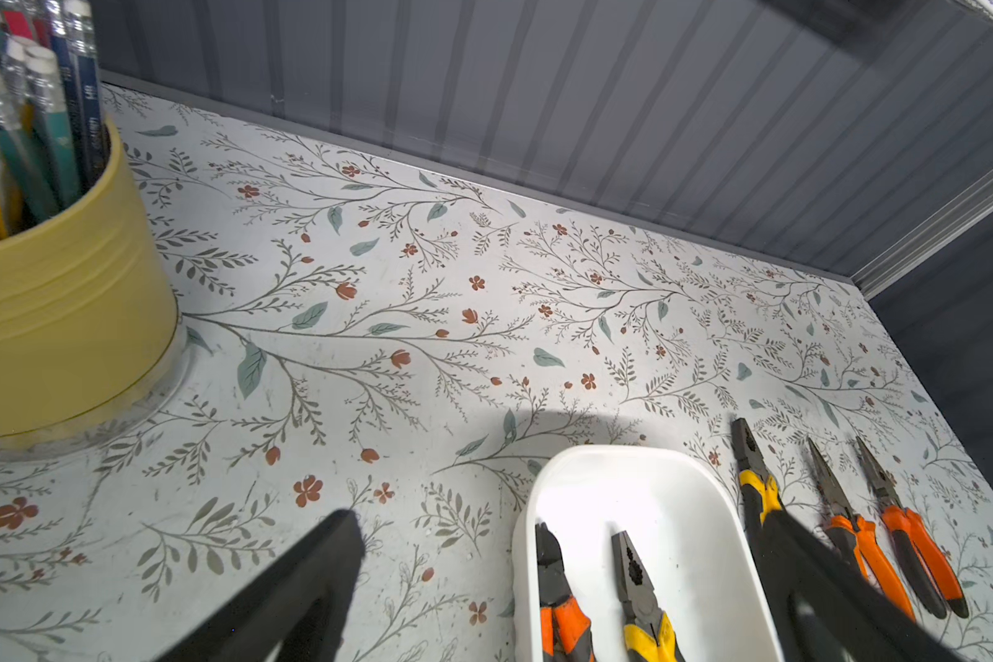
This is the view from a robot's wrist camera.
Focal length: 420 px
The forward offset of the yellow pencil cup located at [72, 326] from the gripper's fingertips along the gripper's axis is 3 in.
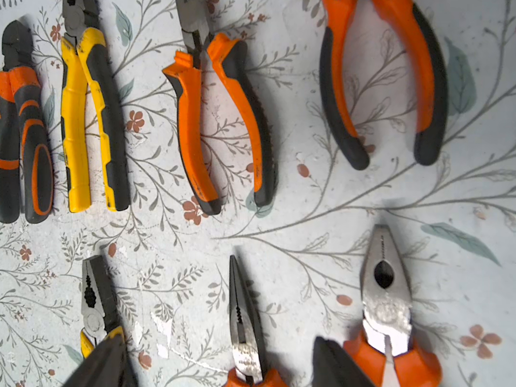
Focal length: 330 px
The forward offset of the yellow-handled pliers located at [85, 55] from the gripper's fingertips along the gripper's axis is 7 in.
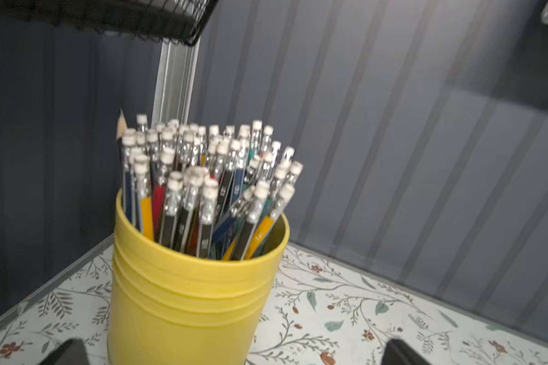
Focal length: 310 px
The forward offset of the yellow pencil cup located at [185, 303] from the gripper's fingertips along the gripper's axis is 2 in.
